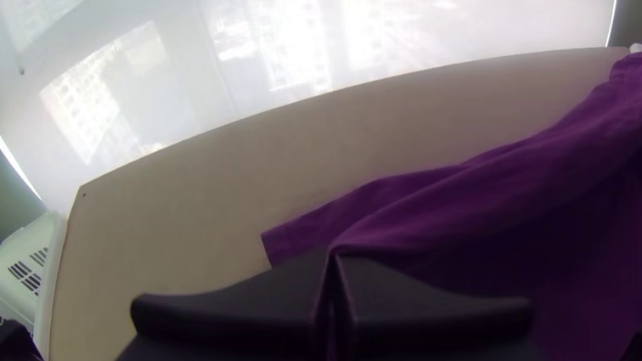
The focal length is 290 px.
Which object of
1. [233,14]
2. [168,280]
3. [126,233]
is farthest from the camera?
[233,14]

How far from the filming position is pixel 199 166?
0.940ft

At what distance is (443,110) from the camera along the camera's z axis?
0.917ft

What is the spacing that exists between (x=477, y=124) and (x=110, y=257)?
0.385m

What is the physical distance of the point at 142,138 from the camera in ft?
1.681

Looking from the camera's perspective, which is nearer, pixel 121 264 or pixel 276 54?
pixel 121 264

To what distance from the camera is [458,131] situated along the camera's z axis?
0.255 m

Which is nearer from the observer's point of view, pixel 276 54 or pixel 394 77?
pixel 394 77

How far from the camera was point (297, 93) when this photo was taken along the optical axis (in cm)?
55.3

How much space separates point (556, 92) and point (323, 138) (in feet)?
1.018

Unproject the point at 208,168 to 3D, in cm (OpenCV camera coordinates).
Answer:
(-11.4, -1.2, 28.1)

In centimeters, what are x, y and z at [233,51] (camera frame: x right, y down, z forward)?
(-15.3, -22.4, 46.1)

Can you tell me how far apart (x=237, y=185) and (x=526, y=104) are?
322 mm

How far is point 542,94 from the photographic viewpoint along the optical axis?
27.6cm

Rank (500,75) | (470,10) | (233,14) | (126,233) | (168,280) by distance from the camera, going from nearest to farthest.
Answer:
(168,280) < (126,233) < (500,75) < (233,14) < (470,10)

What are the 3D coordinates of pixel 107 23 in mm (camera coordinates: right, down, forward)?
(-359, -260, 338)

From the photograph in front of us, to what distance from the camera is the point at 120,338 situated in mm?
169

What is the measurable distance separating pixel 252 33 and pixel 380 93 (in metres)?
0.274

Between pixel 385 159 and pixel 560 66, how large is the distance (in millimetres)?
363

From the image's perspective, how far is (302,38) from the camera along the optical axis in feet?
1.576

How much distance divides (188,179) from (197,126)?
30.3 centimetres

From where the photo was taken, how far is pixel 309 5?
441mm

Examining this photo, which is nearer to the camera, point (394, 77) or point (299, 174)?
point (299, 174)
